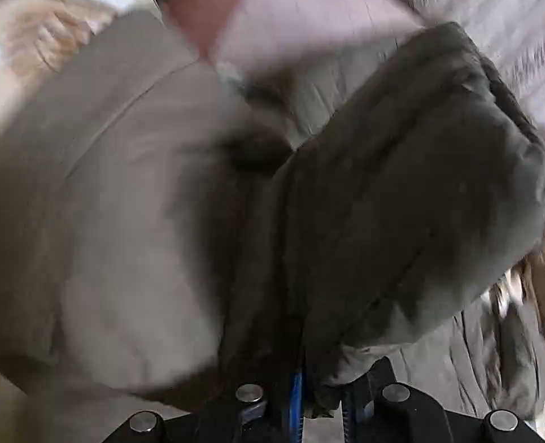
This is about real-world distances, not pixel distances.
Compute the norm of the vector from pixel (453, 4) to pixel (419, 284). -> It's about 21.5 inches.
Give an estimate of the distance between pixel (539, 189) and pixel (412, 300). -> Approximately 1.5 inches.
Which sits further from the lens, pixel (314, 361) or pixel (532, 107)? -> Probably pixel (532, 107).
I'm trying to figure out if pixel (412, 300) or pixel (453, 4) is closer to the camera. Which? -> The nearer one is pixel (412, 300).
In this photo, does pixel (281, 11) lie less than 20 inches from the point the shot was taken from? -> yep
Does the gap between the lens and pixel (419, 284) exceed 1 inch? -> yep
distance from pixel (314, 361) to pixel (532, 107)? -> My estimate is 29.4 inches.
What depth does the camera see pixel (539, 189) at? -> 2.1 inches.
